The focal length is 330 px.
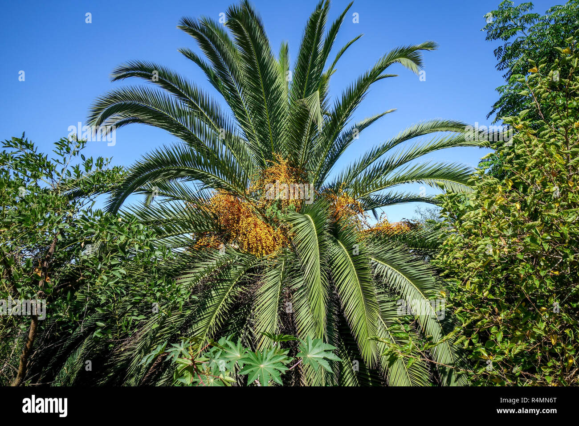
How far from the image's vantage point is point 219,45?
618 centimetres

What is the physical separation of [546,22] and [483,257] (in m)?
12.5

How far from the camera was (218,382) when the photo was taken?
1782 mm

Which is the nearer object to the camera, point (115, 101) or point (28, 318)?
point (28, 318)

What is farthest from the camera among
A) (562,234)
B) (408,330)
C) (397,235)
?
(397,235)

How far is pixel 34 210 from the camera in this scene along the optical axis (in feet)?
9.06

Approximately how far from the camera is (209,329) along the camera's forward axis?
13.0ft

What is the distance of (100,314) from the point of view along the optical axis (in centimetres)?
445

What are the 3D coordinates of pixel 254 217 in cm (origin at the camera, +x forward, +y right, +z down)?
(496, -52, 6)

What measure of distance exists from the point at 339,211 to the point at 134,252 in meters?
2.96

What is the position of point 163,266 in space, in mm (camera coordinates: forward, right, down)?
(4215, -1624, 690)

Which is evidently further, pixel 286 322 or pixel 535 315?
pixel 286 322

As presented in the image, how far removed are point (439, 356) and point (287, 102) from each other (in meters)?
5.02

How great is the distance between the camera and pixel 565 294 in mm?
2607

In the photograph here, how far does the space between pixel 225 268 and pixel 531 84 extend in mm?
3876

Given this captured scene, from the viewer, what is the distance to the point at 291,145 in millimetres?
5613

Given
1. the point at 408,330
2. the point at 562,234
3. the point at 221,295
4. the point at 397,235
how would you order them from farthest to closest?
the point at 397,235
the point at 221,295
the point at 408,330
the point at 562,234

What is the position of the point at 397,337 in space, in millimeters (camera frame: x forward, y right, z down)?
(3562, 1169, 1353)

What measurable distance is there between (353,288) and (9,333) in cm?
360

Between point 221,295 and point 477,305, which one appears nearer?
point 477,305

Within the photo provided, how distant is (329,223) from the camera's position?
15.1 ft

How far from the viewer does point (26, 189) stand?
319cm
